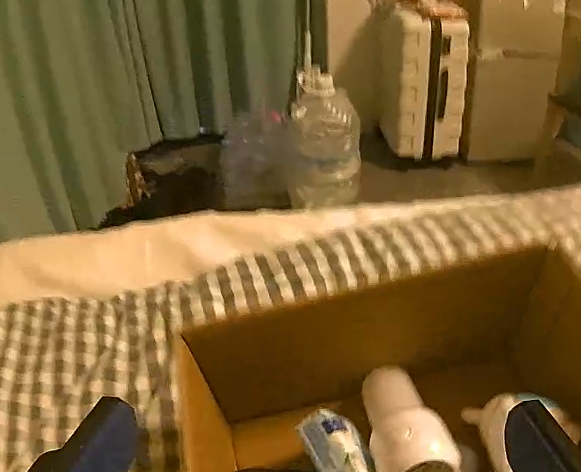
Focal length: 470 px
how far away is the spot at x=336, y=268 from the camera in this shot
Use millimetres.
373 mm.
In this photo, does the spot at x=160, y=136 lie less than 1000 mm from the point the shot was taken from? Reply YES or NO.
NO.
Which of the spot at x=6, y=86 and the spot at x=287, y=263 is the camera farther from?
The spot at x=6, y=86.
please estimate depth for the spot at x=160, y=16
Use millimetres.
1818 mm.
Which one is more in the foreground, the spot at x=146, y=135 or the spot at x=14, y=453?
The spot at x=14, y=453.
